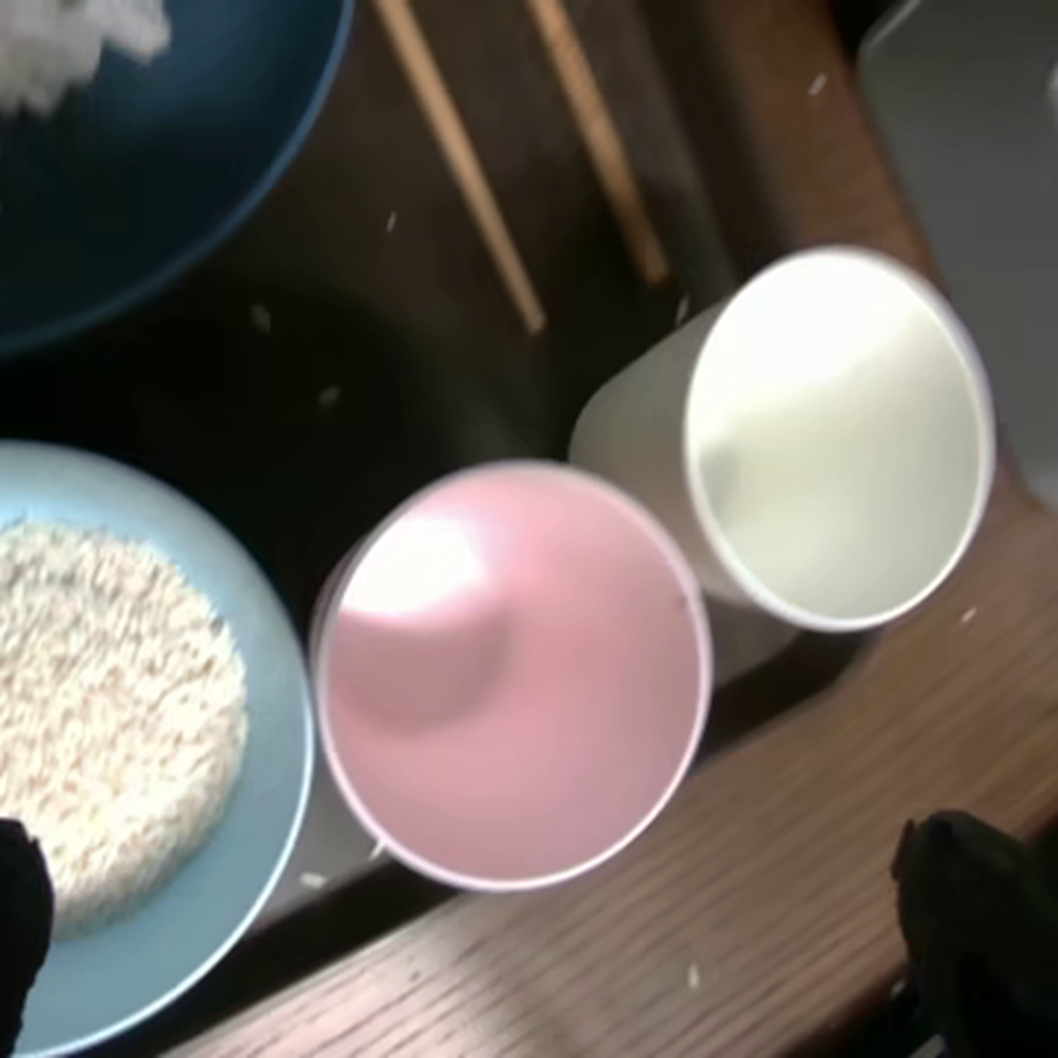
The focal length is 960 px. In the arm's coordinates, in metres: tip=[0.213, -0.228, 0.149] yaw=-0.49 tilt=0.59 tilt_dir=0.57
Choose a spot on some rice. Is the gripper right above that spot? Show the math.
Rice: pixel (24, 692)
Spot straight below the gripper: (321, 738)
Offset right in the image ≈ -0.056 m
Offset up in the image ≈ 0.002 m
Image right, in the arm's axes = (cos(yaw), sin(yaw)) = (cos(-0.49), sin(-0.49)) = (0.882, -0.471)
Image up, in the arm's axes = (-sin(yaw), cos(yaw)) = (0.471, 0.882)
Move = offset right × image right + offset up × image up = -0.056 × (0.882, -0.471) + 0.002 × (0.471, 0.882) = (-0.048, 0.028) m
New position = tip + move = (0.213, -0.228) + (-0.048, 0.028) = (0.165, -0.200) m
Distance to move = √((-0.048)² + 0.028²) = 0.056 m
Lined up (within 0.02 m)? 0.056 ≥ 0.02, so no
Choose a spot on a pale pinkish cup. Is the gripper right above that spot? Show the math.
Pale pinkish cup: pixel (553, 724)
Spot straight below the gripper: (321, 738)
Offset right in the image ≈ 0.052 m
Offset up in the image ≈ -0.003 m
Image right, in the arm's axes = (cos(yaw), sin(yaw)) = (cos(-0.49), sin(-0.49)) = (0.882, -0.471)
Image up, in the arm's axes = (-sin(yaw), cos(yaw)) = (0.471, 0.882)
Move = offset right × image right + offset up × image up = 0.052 × (0.882, -0.471) + (-0.003) × (0.471, 0.882) = (0.044, -0.027) m
New position = tip + move = (0.213, -0.228) + (0.044, -0.027) = (0.257, -0.255) m
Distance to move = √(0.044² + (-0.027)²) = 0.052 m
Lined up (within 0.02 m)? 0.052 ≥ 0.02, so no
